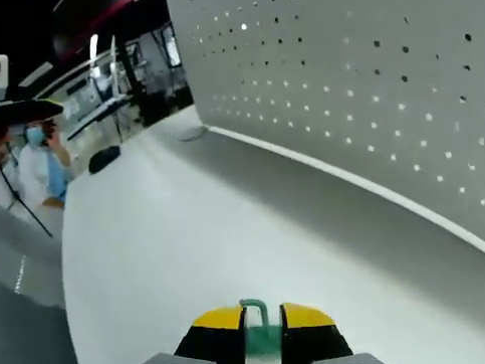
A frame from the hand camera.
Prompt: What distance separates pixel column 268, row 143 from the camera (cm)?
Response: 30.8

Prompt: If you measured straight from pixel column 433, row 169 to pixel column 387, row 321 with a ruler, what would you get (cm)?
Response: 13.4

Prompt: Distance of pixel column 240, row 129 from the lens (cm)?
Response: 34.3

